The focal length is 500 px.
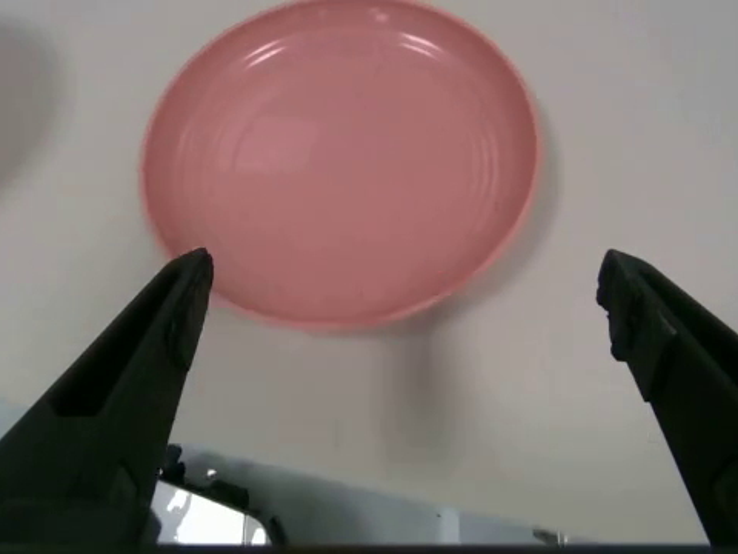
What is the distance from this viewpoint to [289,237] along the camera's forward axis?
21.7 cm

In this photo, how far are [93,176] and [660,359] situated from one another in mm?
243

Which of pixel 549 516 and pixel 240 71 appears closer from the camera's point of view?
pixel 549 516

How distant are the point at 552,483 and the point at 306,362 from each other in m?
0.10

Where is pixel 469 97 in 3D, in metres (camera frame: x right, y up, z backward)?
(0.044, 0.079, -0.222)

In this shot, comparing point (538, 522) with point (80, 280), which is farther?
point (80, 280)

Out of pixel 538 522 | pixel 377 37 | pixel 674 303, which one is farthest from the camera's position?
pixel 377 37

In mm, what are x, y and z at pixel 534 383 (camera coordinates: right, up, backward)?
(61, -40, -184)

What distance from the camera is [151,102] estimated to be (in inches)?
9.91

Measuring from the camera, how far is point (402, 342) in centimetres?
19.5

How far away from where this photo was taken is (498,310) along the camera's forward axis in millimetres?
196

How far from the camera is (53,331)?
0.691 feet

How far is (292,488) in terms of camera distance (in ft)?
0.59

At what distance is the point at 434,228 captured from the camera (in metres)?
0.21

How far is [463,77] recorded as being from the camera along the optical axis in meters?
0.22

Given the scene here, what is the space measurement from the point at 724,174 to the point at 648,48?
74 millimetres

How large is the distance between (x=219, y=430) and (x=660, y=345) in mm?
153
